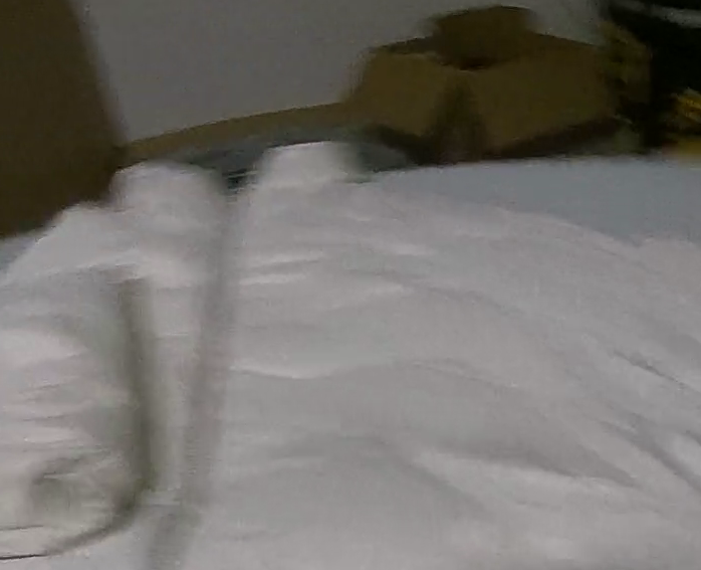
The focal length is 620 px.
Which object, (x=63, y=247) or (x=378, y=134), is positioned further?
(x=378, y=134)

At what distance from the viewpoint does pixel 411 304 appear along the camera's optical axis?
0.399m

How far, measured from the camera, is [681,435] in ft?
0.905

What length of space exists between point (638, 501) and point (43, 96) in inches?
61.12

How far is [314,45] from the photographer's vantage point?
1689 mm

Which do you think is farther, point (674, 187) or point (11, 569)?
point (674, 187)

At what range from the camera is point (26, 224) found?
126.5 centimetres

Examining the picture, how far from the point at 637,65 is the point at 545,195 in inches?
42.36

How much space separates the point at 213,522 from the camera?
273mm

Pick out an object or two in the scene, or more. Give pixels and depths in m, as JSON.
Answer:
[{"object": "large white zip-up garment", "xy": [426, 383], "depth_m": 0.340}]

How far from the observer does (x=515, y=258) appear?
0.414 m

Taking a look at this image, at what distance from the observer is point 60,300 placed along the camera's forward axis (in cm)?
44.4

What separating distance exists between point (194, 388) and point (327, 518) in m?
0.149

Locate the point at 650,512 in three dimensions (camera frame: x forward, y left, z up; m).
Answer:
(0.228, -0.130, -0.091)

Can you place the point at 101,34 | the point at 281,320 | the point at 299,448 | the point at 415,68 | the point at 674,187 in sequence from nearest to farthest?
the point at 299,448 < the point at 281,320 < the point at 674,187 < the point at 415,68 < the point at 101,34

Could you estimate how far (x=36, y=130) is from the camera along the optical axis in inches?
52.58

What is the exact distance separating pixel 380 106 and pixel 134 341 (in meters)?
1.064

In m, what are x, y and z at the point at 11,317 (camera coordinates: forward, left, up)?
(0.423, 0.259, -0.016)
